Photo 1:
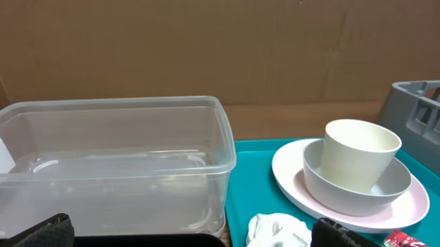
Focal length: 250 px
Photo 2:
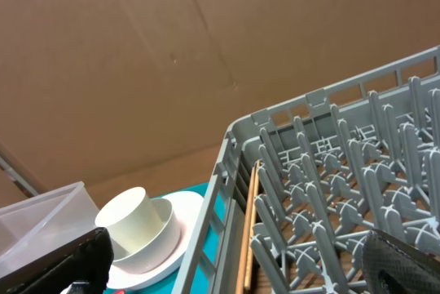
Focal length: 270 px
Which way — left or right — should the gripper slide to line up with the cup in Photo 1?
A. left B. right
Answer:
B.
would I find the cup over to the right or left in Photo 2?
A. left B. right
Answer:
A.
